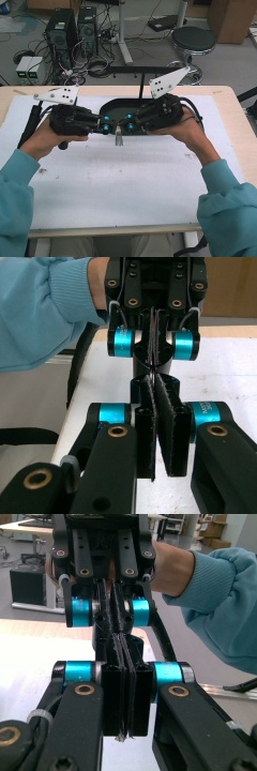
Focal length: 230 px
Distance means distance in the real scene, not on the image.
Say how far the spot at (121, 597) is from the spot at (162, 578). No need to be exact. 13 centimetres
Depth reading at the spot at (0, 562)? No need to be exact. 309 centimetres
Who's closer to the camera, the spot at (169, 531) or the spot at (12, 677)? the spot at (12, 677)
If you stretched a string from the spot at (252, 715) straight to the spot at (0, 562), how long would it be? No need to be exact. 340 centimetres
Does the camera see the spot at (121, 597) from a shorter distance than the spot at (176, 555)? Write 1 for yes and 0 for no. 1
